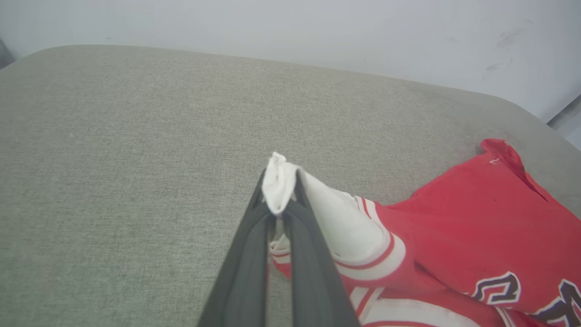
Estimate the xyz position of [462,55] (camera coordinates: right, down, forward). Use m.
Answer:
(0.524, -0.305, 0.645)

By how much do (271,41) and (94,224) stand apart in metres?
0.551

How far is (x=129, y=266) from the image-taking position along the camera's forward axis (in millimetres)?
152

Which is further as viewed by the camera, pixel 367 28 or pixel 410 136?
pixel 367 28

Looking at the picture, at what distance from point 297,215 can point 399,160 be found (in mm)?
236

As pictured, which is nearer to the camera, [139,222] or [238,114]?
[139,222]

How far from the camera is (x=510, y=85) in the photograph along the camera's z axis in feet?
2.420

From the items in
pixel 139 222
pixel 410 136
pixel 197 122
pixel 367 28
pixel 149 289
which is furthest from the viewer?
pixel 367 28

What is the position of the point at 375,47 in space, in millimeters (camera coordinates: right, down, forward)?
(241, -303, 611)

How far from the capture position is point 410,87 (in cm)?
44.0

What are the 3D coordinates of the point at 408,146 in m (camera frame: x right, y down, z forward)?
(0.158, -0.014, 0.290)

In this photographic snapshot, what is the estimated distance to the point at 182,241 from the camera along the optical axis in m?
0.169

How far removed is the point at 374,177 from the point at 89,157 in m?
0.284

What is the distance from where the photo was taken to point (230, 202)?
19.5cm

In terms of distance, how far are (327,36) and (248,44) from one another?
0.679ft

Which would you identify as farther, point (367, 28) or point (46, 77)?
point (367, 28)

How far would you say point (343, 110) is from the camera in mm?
322

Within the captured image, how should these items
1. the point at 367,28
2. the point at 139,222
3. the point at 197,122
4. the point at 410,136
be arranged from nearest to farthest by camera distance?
1. the point at 139,222
2. the point at 197,122
3. the point at 410,136
4. the point at 367,28

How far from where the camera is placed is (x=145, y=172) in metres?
0.199

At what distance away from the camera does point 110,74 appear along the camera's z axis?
0.298 m

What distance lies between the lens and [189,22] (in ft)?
1.727

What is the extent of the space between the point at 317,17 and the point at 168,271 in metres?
0.600

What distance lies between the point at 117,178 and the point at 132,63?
22.9cm
